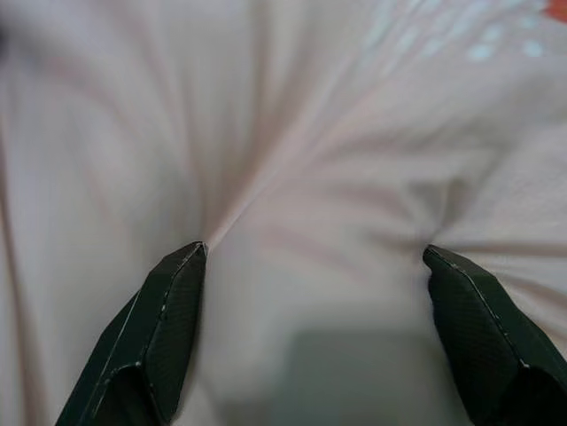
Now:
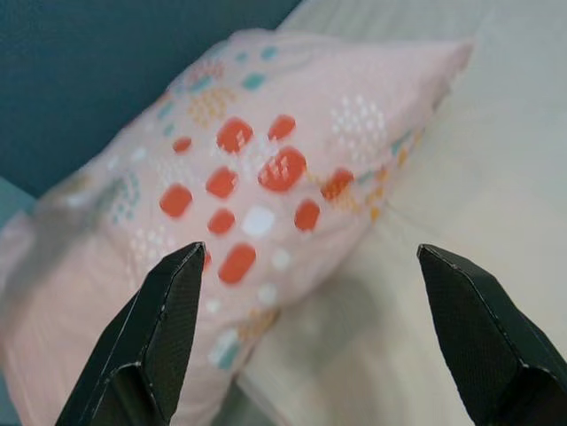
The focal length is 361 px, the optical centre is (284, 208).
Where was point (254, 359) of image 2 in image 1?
hidden
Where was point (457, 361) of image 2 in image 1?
on the gripper
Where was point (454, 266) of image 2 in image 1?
on the gripper
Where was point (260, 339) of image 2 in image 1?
hidden
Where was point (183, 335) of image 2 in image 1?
on the gripper
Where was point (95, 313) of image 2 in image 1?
out of view
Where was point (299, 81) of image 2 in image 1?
out of view
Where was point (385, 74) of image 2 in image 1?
out of view
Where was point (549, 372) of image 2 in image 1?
on the gripper
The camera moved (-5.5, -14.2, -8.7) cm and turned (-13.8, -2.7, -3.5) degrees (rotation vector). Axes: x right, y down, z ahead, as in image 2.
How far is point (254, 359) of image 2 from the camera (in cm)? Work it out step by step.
In image 1: hidden, so can't triangulate
Depth by eye ~ 37.9 cm
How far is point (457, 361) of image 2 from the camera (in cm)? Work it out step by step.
In image 1: it moves with the camera, so can't triangulate
Depth by eye ~ 8.8 cm
